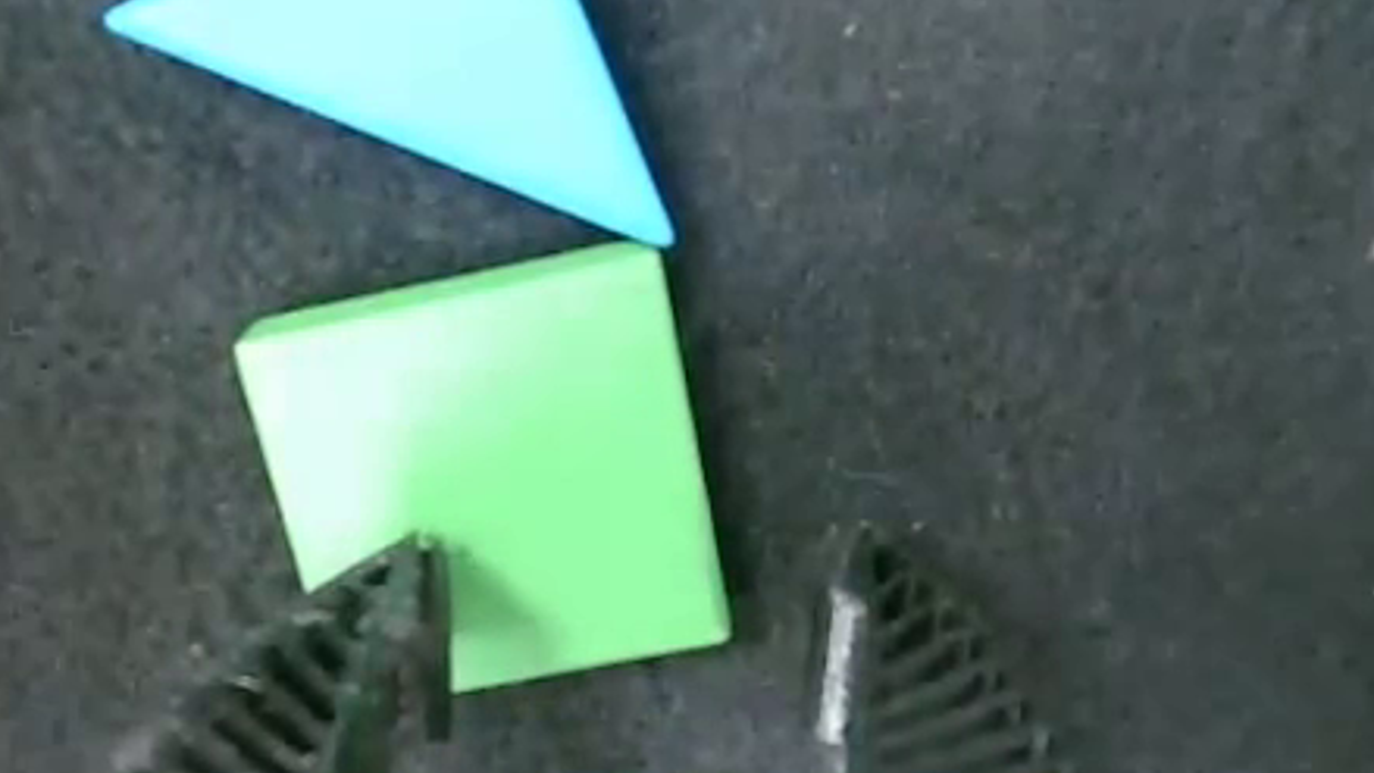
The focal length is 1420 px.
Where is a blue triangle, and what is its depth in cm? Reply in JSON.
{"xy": [411, 14], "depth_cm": 10.9}
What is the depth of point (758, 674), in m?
0.132
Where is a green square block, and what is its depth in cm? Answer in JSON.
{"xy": [502, 411], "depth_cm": 11.7}
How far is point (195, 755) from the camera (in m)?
0.098
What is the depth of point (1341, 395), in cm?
12.5
